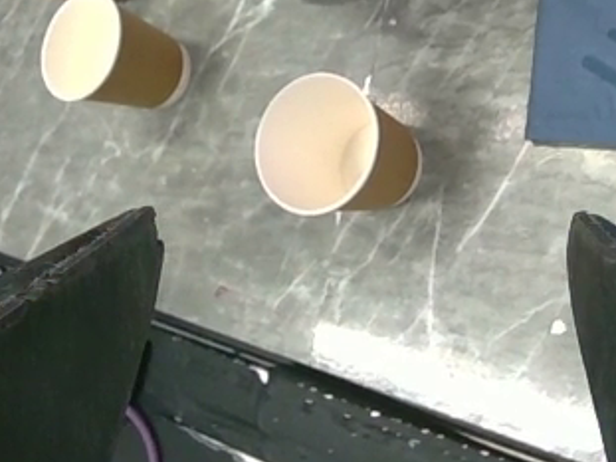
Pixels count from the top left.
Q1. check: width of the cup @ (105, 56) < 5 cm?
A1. no

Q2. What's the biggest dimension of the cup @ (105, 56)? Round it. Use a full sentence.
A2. In real life, the cup @ (105, 56) is about 11 cm long.

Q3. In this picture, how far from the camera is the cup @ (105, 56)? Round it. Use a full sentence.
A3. The cup @ (105, 56) lies at roughly 59 cm from the camera.

